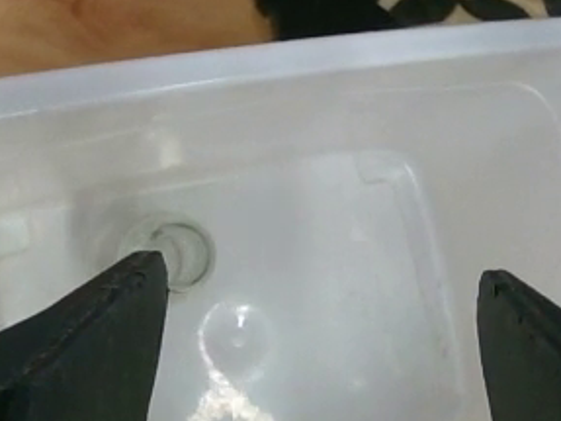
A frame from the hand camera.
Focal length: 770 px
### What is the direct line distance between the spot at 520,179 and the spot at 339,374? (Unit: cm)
15.8 cm

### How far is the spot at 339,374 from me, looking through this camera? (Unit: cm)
45.9 cm

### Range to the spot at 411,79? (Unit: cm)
32.4 cm

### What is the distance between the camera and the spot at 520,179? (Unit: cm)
40.6 cm

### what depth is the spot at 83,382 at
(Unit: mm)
105 mm

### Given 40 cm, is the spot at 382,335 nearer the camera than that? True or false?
false

